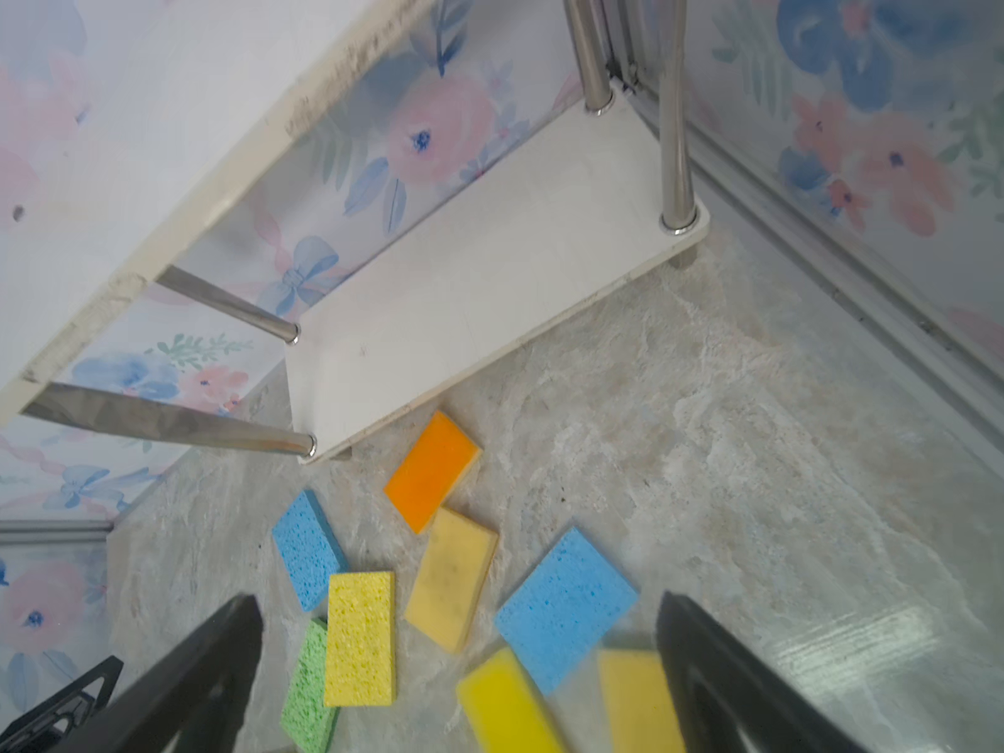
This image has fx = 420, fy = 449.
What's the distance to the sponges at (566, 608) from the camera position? It's roughly 38.2 centimeters from the lens.
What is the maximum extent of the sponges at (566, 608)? close to 12.0 centimeters
